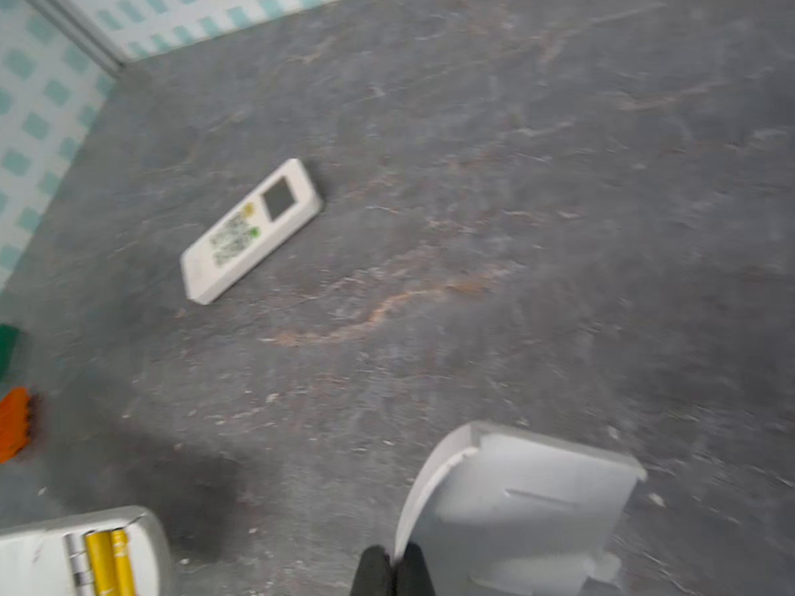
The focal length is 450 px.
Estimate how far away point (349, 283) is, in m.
0.312
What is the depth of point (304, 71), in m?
0.435
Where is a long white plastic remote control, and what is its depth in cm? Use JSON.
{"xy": [283, 202], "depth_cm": 35.0}
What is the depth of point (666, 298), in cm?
21.6
